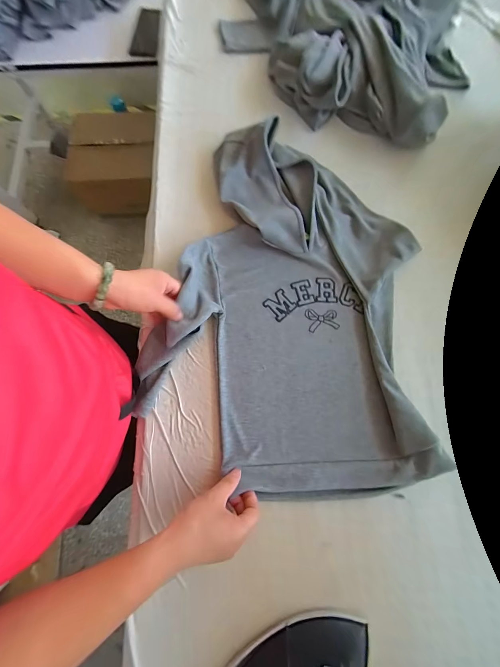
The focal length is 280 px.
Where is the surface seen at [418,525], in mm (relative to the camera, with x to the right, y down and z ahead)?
(252, 286, 425)

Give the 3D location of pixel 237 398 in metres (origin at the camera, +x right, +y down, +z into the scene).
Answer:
(-0.021, 0.105, 0.458)

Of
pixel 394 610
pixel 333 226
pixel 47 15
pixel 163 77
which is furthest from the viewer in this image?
pixel 47 15

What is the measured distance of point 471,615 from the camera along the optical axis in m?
0.40

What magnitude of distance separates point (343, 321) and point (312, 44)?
525mm

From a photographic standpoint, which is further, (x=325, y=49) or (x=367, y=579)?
(x=325, y=49)

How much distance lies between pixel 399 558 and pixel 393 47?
2.869 feet

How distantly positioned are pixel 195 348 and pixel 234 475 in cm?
20.4

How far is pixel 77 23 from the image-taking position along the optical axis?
2.483 feet

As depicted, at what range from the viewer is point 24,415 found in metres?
0.24

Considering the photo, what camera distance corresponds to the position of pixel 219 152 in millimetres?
529

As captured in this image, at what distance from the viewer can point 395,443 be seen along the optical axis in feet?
1.43

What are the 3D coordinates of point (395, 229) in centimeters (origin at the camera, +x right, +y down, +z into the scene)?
(25.8, -18.4, 50.4)

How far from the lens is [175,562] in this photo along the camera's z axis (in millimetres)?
312

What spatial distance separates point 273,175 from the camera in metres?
0.52

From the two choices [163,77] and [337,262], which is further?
[163,77]

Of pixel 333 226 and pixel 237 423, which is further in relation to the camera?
pixel 333 226

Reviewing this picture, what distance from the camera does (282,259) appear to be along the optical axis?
20.22 inches

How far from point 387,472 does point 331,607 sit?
0.638ft

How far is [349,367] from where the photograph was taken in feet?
1.55

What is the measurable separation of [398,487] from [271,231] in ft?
1.46

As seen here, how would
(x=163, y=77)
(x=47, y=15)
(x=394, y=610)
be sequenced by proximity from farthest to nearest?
(x=47, y=15) > (x=163, y=77) > (x=394, y=610)

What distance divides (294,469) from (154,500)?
214 millimetres
